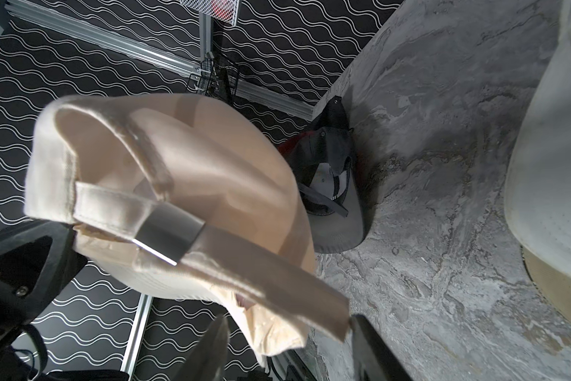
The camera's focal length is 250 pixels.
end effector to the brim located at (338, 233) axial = 33.7 cm
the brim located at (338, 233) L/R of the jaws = Right
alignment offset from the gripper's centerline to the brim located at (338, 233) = Right: 8.8 cm; down: 20.4 cm
